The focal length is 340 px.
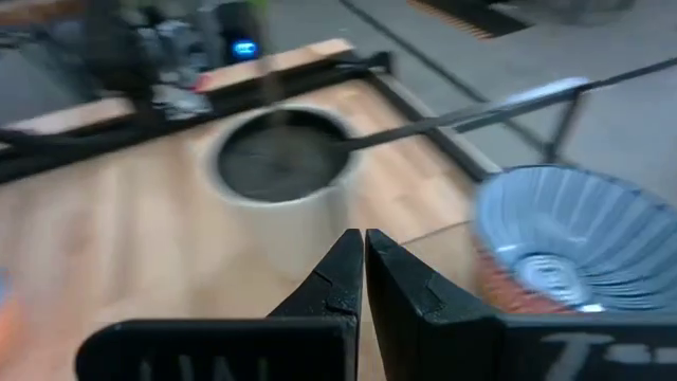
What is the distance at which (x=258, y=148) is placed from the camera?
0.314m

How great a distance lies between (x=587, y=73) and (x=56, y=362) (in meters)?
2.810

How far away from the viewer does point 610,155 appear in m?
1.738

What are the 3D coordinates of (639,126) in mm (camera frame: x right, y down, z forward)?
(1677, -365, 1880)

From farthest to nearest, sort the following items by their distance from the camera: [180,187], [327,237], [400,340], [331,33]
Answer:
[331,33] → [180,187] → [327,237] → [400,340]

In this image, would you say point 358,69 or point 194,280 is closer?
point 194,280

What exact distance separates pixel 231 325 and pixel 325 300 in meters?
0.031

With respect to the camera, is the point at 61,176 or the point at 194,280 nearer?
the point at 194,280

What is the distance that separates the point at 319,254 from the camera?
0.319 meters

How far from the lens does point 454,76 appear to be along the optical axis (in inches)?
88.84

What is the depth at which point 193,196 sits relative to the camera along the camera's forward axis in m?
0.460

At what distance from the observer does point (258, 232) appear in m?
0.273

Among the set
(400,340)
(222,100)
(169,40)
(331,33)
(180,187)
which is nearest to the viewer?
(400,340)

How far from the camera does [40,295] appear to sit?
0.367 m

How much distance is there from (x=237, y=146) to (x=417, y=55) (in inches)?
98.07

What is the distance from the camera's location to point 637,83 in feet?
7.165

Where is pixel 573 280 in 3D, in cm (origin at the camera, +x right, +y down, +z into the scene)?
(15.6, 5.8, 22.4)

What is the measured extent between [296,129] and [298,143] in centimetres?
2.0

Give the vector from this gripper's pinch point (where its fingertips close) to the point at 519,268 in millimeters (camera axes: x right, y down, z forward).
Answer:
(118, 35, 130)

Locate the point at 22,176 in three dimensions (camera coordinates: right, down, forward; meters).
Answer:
(-0.479, -0.025, 0.517)

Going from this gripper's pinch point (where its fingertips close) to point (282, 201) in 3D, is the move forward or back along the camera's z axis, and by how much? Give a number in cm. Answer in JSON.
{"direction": "forward", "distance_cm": 15.5}

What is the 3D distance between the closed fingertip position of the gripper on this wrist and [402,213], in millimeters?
313

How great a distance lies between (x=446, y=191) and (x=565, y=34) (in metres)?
2.938

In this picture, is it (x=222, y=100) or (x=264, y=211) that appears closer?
(x=264, y=211)

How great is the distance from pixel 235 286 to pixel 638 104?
102.56 inches

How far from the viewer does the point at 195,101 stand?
58.5 centimetres

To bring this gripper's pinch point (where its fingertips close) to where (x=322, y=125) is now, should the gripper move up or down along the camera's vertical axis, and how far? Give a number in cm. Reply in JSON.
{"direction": "up", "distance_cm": 8.2}
